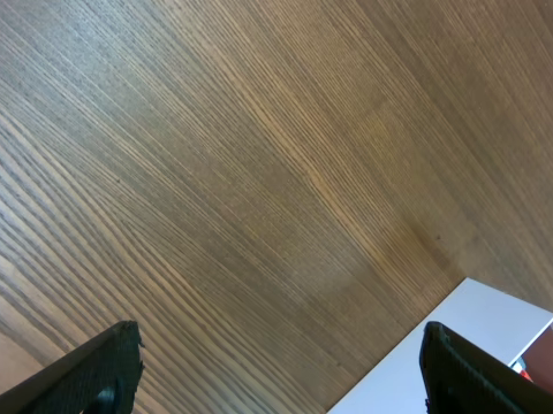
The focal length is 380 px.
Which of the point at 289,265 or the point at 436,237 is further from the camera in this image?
the point at 436,237

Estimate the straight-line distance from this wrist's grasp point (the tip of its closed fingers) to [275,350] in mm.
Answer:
238

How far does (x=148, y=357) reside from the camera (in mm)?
288

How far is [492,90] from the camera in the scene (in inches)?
13.47

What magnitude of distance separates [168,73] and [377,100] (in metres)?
0.167

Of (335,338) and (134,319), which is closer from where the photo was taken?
(134,319)

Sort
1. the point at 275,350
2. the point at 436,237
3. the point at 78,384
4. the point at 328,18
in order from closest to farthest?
the point at 78,384
the point at 328,18
the point at 275,350
the point at 436,237

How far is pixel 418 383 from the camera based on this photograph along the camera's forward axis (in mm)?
313

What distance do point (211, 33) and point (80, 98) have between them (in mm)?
101

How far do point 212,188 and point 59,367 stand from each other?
21.9cm

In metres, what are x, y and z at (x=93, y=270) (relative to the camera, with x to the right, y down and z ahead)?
(-0.130, 0.046, 0.269)

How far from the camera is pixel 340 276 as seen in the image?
1.063ft

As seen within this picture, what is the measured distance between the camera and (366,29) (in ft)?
0.987

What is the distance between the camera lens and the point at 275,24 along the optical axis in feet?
0.920

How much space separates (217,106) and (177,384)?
0.721 ft

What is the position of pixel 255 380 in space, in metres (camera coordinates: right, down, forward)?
(-0.018, 0.147, 0.315)

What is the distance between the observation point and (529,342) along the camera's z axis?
0.271 meters

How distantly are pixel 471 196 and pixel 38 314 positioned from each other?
374mm

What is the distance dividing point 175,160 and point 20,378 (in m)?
0.190

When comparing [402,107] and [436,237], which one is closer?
[402,107]

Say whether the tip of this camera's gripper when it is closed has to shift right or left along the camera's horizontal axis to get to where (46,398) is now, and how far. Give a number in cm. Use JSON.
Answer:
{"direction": "left", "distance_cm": 3.8}

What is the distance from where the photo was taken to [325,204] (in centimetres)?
31.1

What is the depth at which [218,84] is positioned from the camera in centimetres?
27.5

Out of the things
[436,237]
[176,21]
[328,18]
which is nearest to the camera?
[176,21]

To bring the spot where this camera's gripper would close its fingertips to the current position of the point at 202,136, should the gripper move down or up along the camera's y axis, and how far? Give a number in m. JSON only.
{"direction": "up", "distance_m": 0.086}

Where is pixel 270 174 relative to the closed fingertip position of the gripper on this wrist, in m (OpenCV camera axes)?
(-0.006, -0.060, 0.199)

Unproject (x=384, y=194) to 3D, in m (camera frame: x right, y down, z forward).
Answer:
(0.094, -0.011, 0.325)
